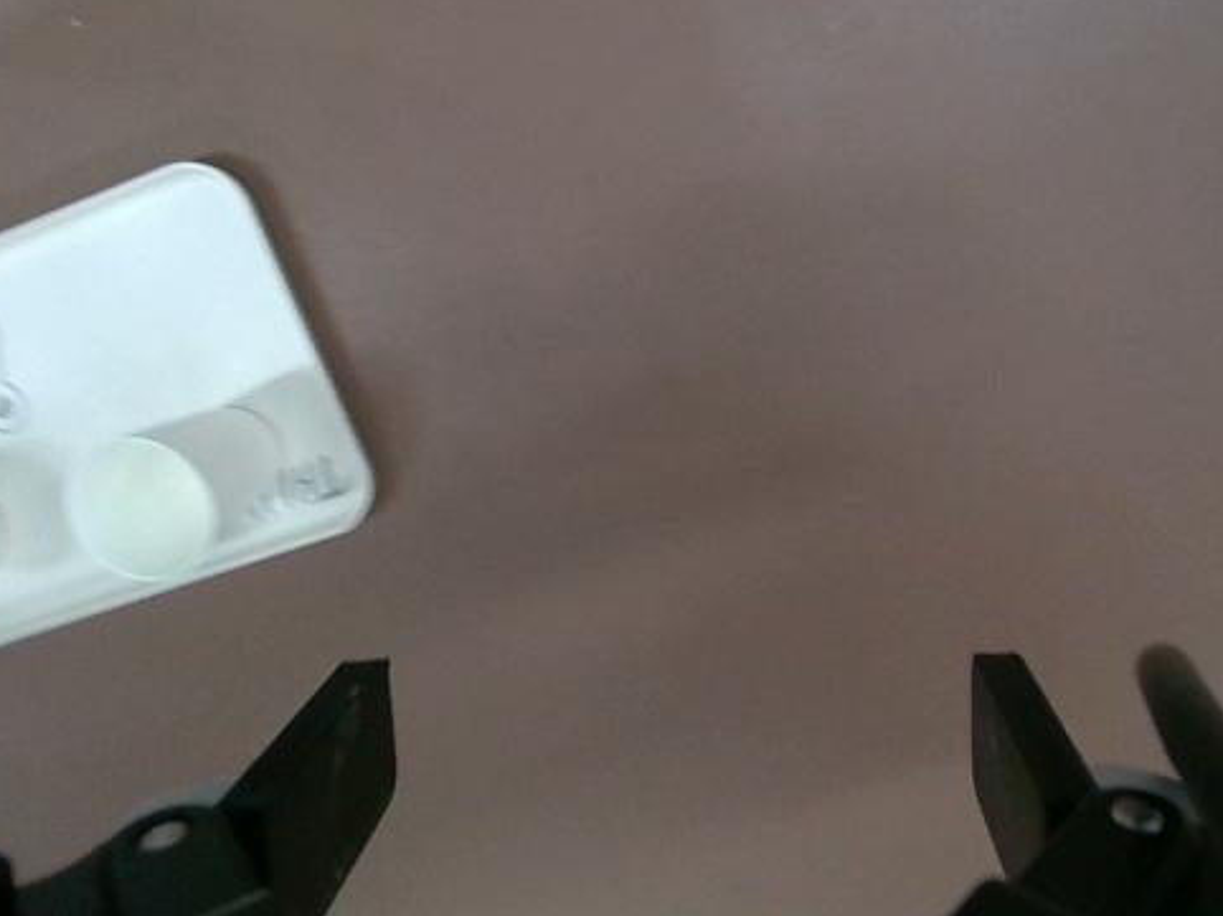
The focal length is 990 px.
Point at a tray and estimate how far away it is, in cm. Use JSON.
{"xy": [158, 310], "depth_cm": 54.7}
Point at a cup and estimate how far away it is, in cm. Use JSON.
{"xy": [145, 506], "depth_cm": 47.5}
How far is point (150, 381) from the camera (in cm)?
55.7
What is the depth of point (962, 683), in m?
0.549
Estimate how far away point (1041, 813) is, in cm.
11.3
